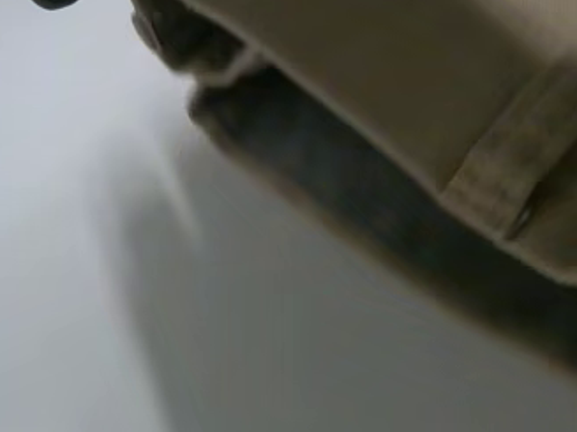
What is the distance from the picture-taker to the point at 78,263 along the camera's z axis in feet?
1.095

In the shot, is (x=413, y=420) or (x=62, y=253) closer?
(x=413, y=420)

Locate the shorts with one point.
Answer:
[464, 48]

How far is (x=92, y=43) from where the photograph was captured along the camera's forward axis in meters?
0.448

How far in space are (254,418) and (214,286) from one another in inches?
2.50

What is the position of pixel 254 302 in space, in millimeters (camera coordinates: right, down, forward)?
(-14, 35, 292)

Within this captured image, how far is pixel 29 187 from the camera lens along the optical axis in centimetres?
37.7

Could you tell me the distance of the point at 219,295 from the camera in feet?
0.984

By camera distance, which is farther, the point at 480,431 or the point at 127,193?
the point at 127,193

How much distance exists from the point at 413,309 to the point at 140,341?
0.377ft

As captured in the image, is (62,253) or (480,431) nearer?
(480,431)

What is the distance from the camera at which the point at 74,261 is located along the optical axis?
1.100ft

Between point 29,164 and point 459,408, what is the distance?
268 millimetres

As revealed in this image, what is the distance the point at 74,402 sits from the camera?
0.289 meters

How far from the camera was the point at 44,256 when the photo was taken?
343 mm

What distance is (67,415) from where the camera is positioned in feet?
0.939

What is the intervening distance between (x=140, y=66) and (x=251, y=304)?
0.633 ft

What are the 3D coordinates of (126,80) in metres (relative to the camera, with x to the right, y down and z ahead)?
(-0.096, -0.081, 0.412)
